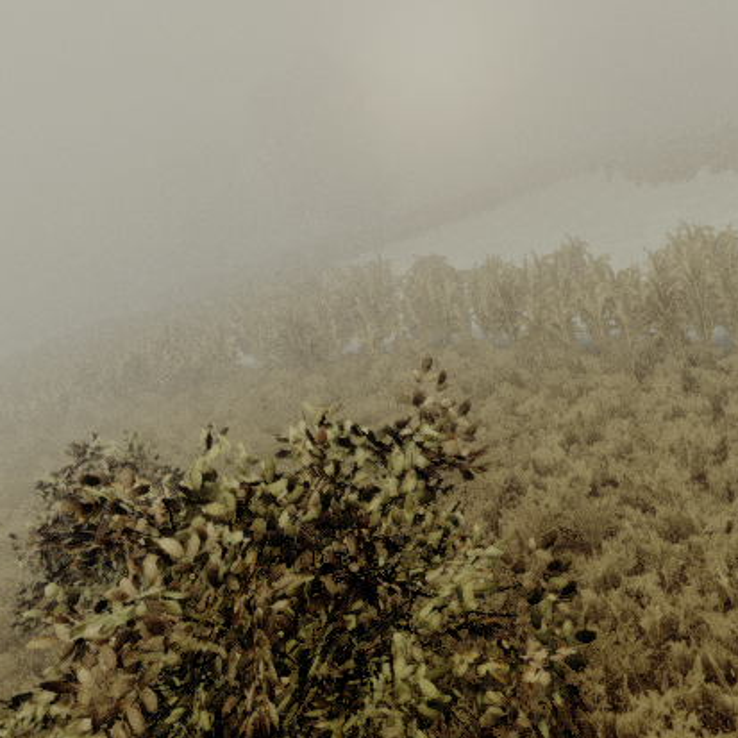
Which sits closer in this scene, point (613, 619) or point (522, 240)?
point (613, 619)

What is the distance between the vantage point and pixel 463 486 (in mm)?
8475

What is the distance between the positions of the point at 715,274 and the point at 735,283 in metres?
0.37

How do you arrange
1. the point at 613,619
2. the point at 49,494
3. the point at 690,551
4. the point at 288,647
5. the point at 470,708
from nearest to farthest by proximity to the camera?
the point at 288,647 < the point at 470,708 < the point at 613,619 < the point at 690,551 < the point at 49,494

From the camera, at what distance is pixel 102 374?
22.3 meters

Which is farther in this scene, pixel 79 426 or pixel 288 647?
pixel 79 426

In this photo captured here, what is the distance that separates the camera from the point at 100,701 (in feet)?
11.7

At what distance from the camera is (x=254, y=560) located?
264 cm

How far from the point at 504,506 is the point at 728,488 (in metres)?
2.72

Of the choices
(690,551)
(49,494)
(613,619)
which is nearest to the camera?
(613,619)

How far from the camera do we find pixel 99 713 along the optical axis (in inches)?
104

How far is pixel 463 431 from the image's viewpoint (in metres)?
4.78

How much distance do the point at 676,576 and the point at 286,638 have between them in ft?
15.3

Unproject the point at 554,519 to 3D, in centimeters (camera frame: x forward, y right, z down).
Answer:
(731, 226, 181)

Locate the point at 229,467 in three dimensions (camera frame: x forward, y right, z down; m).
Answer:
(11.35, -2.77, 1.90)

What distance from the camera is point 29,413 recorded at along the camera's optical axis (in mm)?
22697

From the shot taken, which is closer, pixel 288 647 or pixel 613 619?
pixel 288 647

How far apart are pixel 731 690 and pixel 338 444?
3.82 m

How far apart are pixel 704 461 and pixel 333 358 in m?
10.8

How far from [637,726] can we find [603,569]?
1792mm

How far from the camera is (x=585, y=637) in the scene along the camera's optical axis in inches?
163
